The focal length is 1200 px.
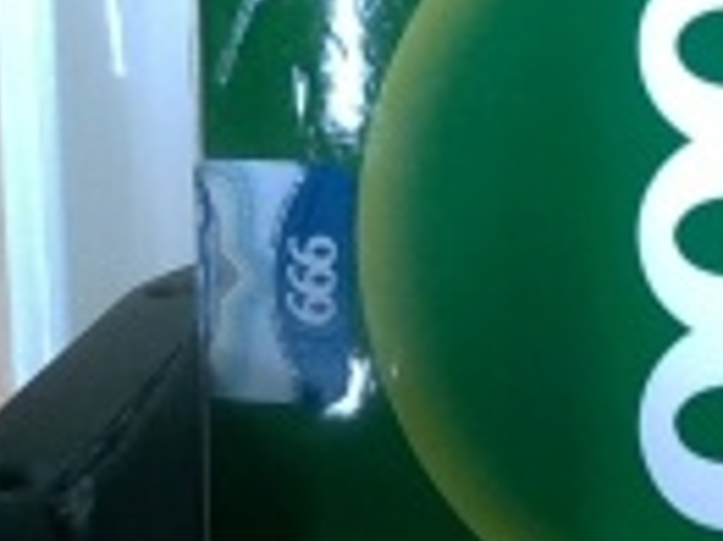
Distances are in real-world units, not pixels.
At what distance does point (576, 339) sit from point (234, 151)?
2.1 cm

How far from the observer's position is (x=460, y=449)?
6.8 centimetres

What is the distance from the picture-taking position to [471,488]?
68 millimetres

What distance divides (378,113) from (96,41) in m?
0.230

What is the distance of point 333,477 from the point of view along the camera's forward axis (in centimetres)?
7.0

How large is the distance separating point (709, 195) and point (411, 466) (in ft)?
0.073

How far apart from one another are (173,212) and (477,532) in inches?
8.87

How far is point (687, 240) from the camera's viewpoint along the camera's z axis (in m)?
0.064

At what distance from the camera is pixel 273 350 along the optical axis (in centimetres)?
7.0

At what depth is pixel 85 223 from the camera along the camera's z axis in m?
0.289

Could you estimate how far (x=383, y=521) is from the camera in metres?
0.069

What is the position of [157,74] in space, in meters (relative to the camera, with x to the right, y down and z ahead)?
(-0.043, -0.044, 0.285)

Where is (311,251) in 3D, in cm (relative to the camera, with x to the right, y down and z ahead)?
(-0.2, -0.1, 6.8)

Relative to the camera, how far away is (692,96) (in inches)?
2.48

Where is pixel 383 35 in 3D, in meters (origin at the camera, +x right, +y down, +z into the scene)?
(0.001, -0.013, 0.066)

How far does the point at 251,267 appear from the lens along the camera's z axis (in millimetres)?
69
